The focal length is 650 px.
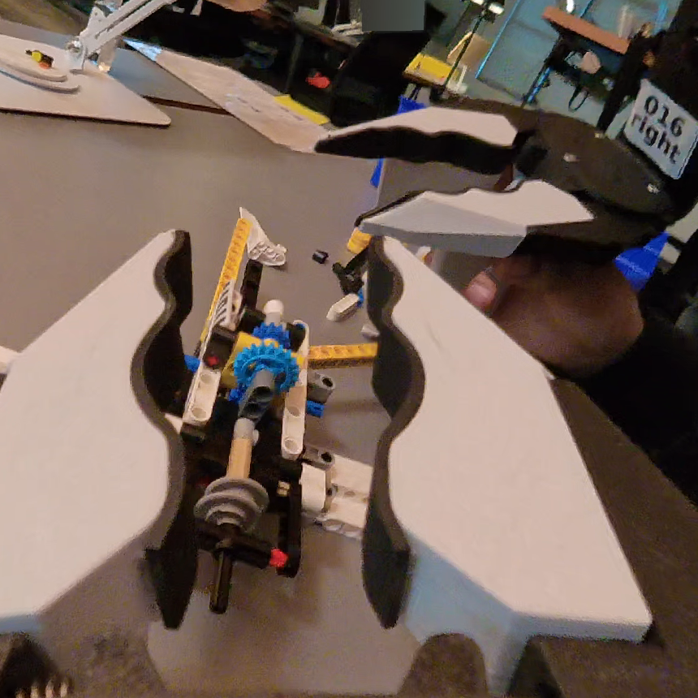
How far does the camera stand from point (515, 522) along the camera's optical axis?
76mm

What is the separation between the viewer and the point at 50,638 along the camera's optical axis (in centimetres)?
6.2

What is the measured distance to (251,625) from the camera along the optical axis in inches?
7.90

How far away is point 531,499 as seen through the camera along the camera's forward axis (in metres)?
0.079

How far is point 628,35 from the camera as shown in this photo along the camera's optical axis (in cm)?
252.5

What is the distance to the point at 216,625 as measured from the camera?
0.194 meters

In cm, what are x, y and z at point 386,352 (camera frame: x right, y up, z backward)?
(0.5, 0.0, -10.7)

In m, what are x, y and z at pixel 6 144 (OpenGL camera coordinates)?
(-0.220, 0.132, -0.388)

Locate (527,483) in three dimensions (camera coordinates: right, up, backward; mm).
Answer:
(20, -15, -81)

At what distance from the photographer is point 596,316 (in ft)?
1.103

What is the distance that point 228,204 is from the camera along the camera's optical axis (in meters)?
0.488

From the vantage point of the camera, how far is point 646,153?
1.042 ft
